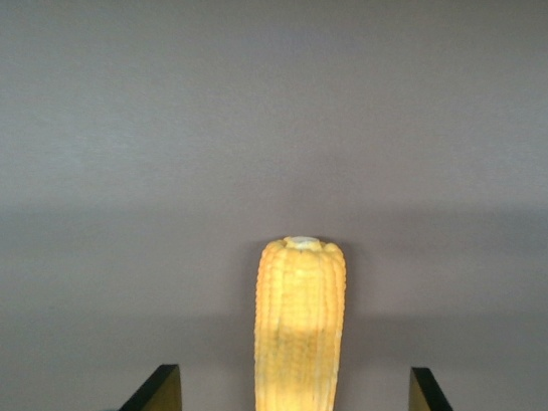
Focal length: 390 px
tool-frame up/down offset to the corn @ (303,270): up by 3.5 centimeters
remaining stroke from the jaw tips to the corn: 4.8 centimeters
